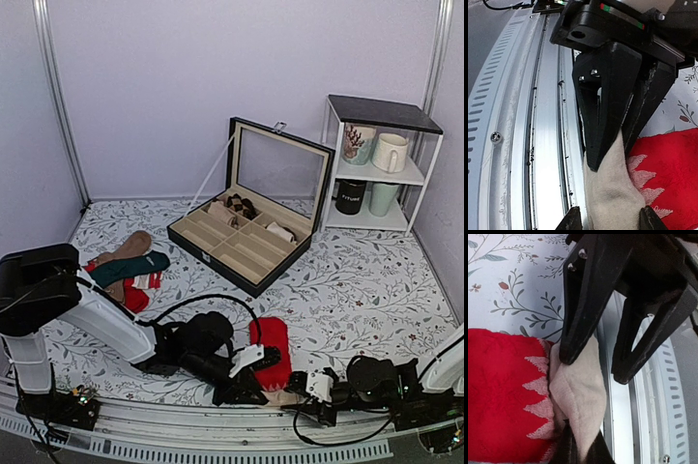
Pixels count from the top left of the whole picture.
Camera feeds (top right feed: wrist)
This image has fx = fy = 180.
With respect to the gripper tips, the lateral displacement of the cuff at (612, 201) is 0.1 cm to the right.
The vertical component of the cuff at (612, 201)'s offset from the gripper axis, in the wrist image, is 0.8 cm up.
